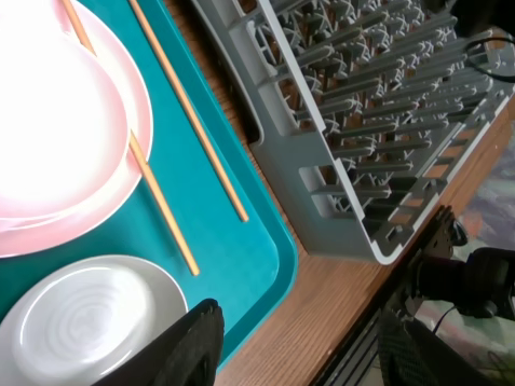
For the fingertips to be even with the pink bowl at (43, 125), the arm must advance 171 millimetres.
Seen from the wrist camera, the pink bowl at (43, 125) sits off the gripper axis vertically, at 7 millimetres up.
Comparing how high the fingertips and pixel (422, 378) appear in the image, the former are higher.
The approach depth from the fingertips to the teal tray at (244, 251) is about 228 millimetres.
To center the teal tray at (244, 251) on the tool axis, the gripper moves 60 millimetres left and 142 millimetres down.
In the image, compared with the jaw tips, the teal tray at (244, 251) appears higher.
